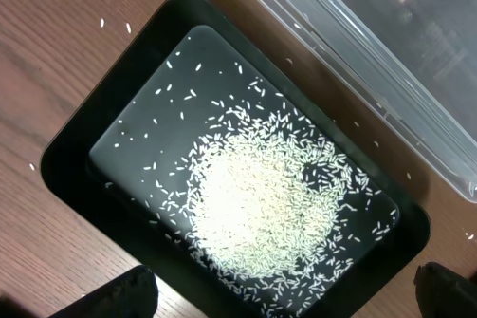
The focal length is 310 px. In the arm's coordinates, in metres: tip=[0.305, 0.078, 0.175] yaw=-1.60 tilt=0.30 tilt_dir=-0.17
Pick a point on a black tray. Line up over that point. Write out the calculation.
Black tray: at (67, 171)
Spot straight below the gripper: (274, 177)
Offset right in the image ≈ -0.172 m
Offset up in the image ≈ 0.007 m
Image right, in the arm's axes = (cos(yaw), sin(yaw)) = (cos(-1.60), sin(-1.60)) = (-0.029, -1.000)
Image up, in the arm's axes = (-sin(yaw), cos(yaw)) = (1.000, -0.029)
Move = offset right × image right + offset up × image up = -0.172 × (-0.029, -1.000) + 0.007 × (1.000, -0.029) = (0.012, 0.172) m
Goal = tip + move = (0.305, 0.078) + (0.012, 0.172) = (0.317, 0.250) m
Length of the move = √(0.012² + 0.172²) = 0.172 m
Lined up to begin with (within 0.02 m)? 0.172 ≥ 0.02, so no
